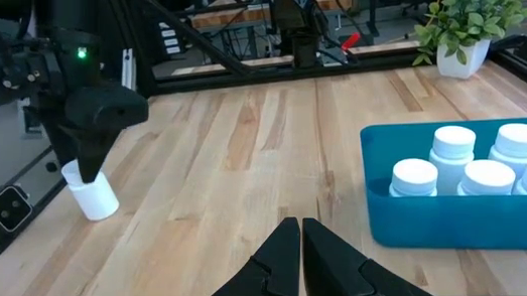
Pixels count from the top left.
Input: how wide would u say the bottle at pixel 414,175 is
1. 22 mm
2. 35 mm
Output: 2. 35 mm
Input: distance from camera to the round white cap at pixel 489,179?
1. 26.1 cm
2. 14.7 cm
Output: 1. 26.1 cm
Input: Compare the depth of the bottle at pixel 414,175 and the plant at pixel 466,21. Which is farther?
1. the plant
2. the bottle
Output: 1. the plant
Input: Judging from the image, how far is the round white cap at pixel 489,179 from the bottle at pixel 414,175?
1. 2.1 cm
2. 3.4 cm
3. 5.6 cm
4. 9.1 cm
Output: 3. 5.6 cm
